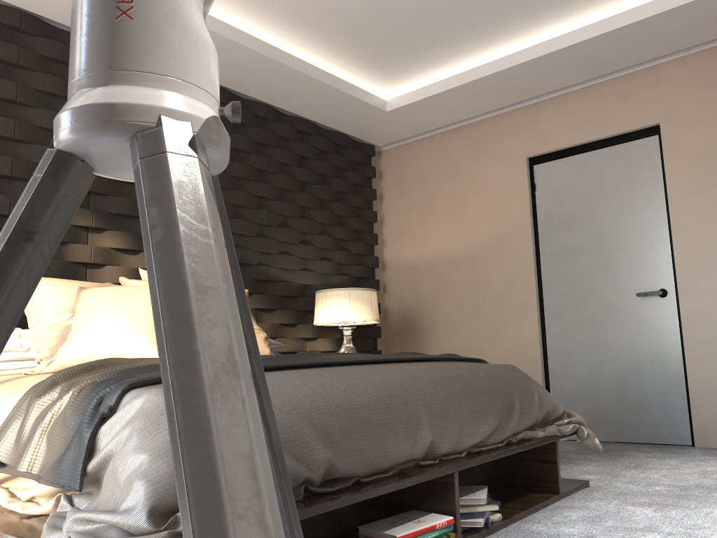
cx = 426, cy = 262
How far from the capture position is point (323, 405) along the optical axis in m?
1.68

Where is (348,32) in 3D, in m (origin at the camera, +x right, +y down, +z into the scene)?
(-0.50, -1.47, 3.93)

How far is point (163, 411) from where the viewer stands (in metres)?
1.40

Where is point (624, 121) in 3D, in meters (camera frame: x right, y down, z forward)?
(1.37, -0.97, 4.25)

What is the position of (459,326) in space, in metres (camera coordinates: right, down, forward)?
(0.27, 0.50, 4.91)

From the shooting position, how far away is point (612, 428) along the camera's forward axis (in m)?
4.15

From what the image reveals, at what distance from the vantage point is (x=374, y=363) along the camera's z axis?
2222 mm

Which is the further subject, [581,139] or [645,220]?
[581,139]

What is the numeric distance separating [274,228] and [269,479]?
4285 millimetres

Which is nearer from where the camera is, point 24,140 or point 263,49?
point 24,140

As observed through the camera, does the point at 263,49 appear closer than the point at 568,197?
Yes

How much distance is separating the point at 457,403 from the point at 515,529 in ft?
1.62

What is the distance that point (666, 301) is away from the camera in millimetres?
4018

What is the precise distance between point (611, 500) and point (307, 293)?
2.78 metres

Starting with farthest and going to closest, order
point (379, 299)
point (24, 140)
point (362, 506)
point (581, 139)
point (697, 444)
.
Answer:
point (379, 299), point (581, 139), point (697, 444), point (24, 140), point (362, 506)

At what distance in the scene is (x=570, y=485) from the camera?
274cm

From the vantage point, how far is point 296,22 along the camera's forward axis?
3.79 meters

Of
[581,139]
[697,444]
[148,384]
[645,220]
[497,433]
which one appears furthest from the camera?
[581,139]

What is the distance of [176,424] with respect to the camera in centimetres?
27

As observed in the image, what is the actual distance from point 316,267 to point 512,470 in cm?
251

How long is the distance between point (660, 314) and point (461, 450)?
240 cm

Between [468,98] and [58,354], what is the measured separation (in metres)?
3.22

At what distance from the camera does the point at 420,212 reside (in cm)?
527
